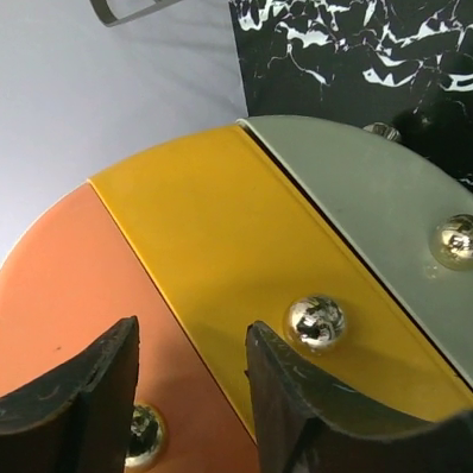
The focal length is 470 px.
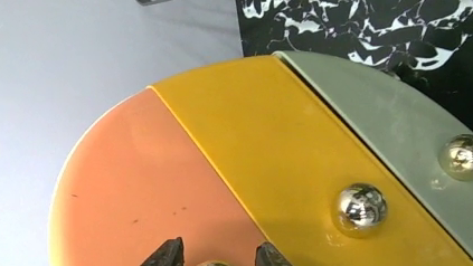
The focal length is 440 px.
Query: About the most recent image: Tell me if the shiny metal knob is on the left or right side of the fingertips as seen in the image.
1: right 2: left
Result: 1
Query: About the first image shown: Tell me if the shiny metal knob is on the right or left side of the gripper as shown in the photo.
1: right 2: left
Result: 2
